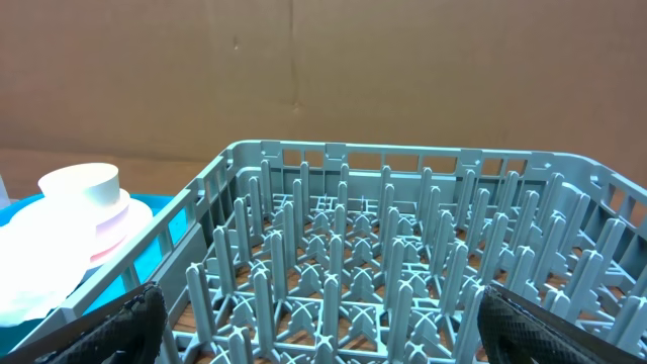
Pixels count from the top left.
(1) Test item: indicate whether the cup at (87,187) is located left or right of the gripper.
Solution: left
(2) What is the depth gap between the gripper fingertips and the cup at (87,187), along the approach direction only? Answer in centimeters.
Solution: 24.7
